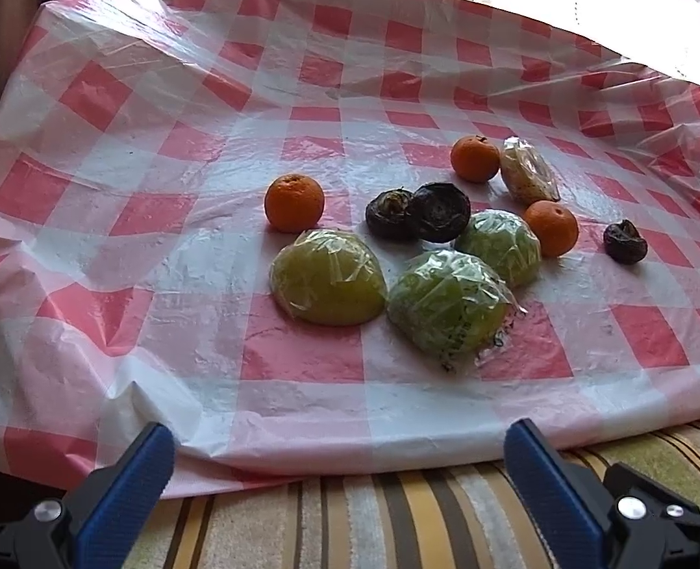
Question: Can you tell how far the surface at (x=628, y=200) is from the camera?
Answer: About 37.1 cm from the camera.

Question: As seen in the photo, which lies farther from the camera: the surface at (x=54, y=182) or the surface at (x=62, y=367)?
Answer: I think the surface at (x=54, y=182).

Question: Roughly how much farther back than the surface at (x=312, y=531) is the surface at (x=399, y=111)?
Answer: About 35.3 cm.

Question: what's the real distance the surface at (x=62, y=367) to the surface at (x=628, y=200)
Answer: About 51.7 cm apart.

Question: how far apart the surface at (x=399, y=111) and the surface at (x=87, y=419)
Answer: It comes to 47.0 cm.

Question: depth of the surface at (x=28, y=366)
Answer: Close to 13.1 cm.

Question: distance camera the surface at (x=87, y=419)
Answer: I'd say 12.2 cm.

